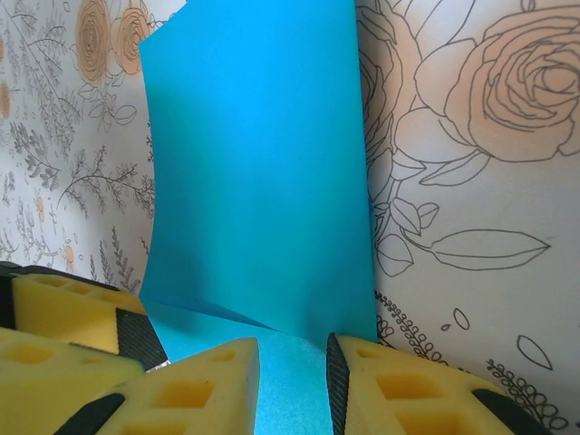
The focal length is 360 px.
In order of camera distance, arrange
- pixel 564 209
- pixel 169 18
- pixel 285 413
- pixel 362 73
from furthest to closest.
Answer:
pixel 169 18 → pixel 285 413 → pixel 362 73 → pixel 564 209

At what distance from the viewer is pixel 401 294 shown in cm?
8.1

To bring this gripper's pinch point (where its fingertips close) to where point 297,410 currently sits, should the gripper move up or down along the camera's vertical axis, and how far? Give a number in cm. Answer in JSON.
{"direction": "down", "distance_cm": 2.1}

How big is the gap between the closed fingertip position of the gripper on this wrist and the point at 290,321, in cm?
1.2

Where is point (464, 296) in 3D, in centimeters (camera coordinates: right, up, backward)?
(3.5, -1.6, -7.2)

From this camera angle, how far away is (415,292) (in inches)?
3.12

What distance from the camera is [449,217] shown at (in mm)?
73

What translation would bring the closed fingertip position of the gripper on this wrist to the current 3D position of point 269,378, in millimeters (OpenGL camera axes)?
(-8, -15, -17)

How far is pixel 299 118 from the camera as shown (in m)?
0.092

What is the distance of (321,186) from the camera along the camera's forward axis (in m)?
0.091

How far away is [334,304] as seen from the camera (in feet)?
0.304

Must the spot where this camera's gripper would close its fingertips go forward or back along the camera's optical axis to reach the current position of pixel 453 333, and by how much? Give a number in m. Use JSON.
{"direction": "back", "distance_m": 0.019}

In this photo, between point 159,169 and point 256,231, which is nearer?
point 256,231

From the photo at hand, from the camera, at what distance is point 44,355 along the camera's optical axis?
0.298ft

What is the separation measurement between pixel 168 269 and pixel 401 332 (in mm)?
95

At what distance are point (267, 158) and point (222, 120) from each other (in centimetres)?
2.3

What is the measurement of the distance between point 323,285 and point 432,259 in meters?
0.030

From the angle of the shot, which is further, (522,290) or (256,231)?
(256,231)

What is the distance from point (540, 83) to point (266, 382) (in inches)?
4.09

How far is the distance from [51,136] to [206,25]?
169 mm

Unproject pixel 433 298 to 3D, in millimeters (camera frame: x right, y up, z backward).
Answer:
(31, -18, -77)

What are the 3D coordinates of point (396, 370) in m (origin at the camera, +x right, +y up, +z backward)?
(0.021, -0.031, -0.071)

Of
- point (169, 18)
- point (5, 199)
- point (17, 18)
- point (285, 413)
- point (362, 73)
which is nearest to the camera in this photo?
point (362, 73)

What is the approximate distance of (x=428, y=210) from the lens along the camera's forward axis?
2.97 inches

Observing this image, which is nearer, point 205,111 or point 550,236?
point 550,236

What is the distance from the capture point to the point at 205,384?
6.9cm

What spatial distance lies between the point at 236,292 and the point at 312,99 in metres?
0.065
